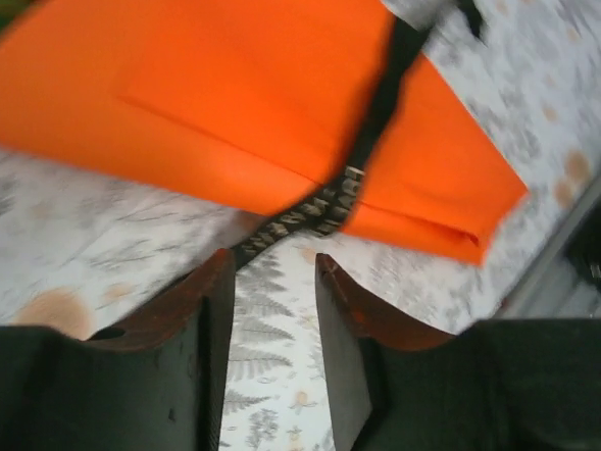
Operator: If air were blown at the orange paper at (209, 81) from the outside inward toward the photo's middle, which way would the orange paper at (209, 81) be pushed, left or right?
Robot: Right.
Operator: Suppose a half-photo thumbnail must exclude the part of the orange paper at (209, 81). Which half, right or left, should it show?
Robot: Right.
